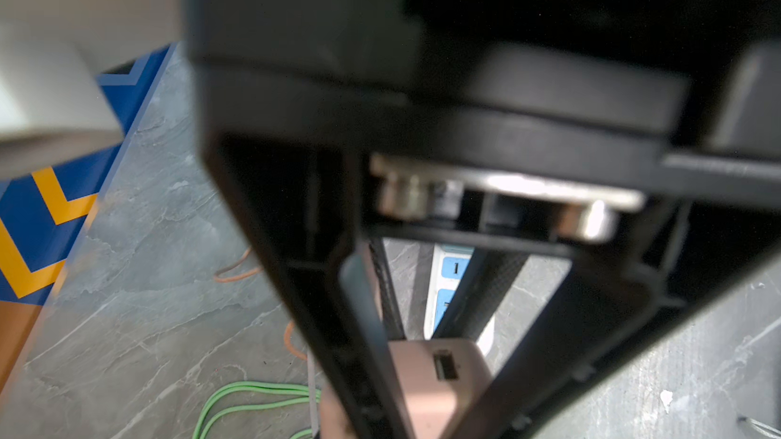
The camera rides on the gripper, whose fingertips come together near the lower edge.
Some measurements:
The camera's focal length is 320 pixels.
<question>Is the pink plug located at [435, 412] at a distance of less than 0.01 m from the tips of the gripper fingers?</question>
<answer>nope</answer>
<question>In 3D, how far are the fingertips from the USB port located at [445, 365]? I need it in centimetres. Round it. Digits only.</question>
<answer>3</answer>
